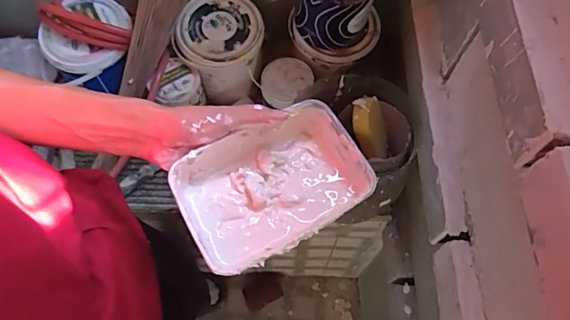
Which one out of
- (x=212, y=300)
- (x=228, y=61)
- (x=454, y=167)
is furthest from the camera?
(x=212, y=300)

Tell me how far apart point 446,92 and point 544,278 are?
0.42m

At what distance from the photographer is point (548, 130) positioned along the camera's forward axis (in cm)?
45.1

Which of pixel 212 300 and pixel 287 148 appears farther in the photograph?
pixel 212 300

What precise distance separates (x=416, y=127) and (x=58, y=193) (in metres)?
0.60

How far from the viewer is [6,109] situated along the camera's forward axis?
0.39 m

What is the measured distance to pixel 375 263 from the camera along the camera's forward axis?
1.42 meters

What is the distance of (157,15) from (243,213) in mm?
588

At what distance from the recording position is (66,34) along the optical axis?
34.70 inches

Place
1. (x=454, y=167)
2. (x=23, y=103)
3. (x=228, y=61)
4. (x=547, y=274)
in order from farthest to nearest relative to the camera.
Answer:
(x=228, y=61)
(x=454, y=167)
(x=547, y=274)
(x=23, y=103)

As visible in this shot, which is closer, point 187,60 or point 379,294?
point 187,60

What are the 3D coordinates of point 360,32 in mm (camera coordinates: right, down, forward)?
(151, -256, 915)

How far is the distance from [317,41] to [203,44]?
0.749ft

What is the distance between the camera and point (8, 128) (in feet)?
1.31

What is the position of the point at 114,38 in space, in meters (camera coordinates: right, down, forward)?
(-0.325, -0.231, 0.870)

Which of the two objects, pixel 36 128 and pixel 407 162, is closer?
pixel 36 128

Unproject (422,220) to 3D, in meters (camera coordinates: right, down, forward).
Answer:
(0.280, 0.123, 0.928)

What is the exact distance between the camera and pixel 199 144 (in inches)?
16.29

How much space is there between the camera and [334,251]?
1206mm

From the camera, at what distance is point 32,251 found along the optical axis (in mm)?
322

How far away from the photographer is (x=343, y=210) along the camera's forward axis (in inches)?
15.69

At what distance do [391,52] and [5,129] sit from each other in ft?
2.86

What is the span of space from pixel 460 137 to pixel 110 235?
55.1 centimetres
